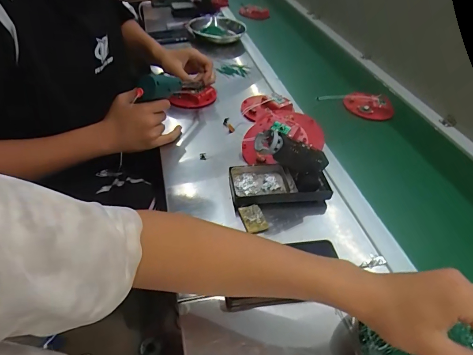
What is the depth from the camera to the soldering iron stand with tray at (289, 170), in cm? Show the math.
Edges: (228, 169), (324, 169)
True size across the view ~ 15.6 cm
Size in pixels = 324 - 228 = 96 px
Focal length ~ 330 px
Distance from the camera = focal length * true size / size in pixels = 330 * 15.6 / 96 = 53.6 cm
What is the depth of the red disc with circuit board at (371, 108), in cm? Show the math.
Edges: (343, 103), (393, 108)
True size across the view ~ 12.7 cm
Size in pixels = sqrt((393 - 343)**2 + (108 - 103)**2) = 50 px
Distance from the camera = focal length * true size / size in pixels = 330 * 12.7 / 50 = 83.8 cm
